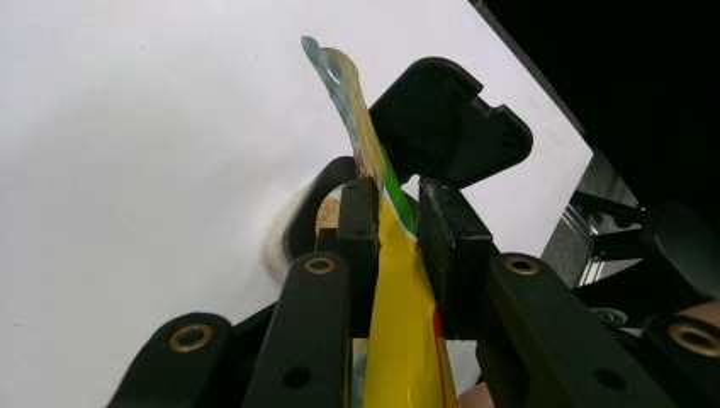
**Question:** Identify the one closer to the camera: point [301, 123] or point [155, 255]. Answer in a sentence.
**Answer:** Of point [301, 123] and point [155, 255], the one in front from the camera's view is point [155, 255].

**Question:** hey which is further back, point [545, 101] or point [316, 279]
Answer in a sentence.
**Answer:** Measured from the camera, the farther of point [545, 101] and point [316, 279] is point [545, 101].

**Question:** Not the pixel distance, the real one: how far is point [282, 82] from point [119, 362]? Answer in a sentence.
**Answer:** distance from point [282, 82] to point [119, 362] is roughly 0.227 metres

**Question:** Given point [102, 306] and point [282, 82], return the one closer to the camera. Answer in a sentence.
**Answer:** Of point [102, 306] and point [282, 82], the one in front from the camera's view is point [102, 306].

